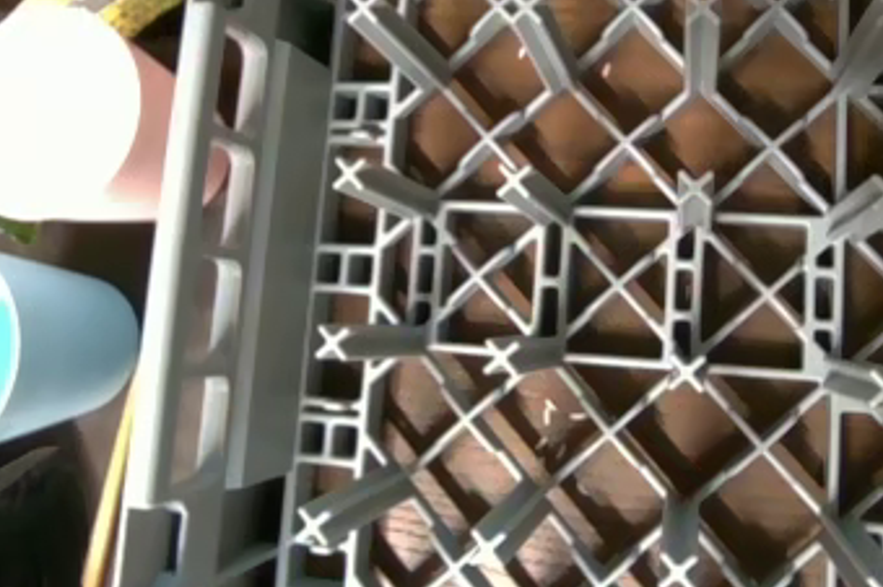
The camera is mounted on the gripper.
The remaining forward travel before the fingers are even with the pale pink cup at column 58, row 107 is 20.8 cm.
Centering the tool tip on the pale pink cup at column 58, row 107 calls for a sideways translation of 16.5 cm left.
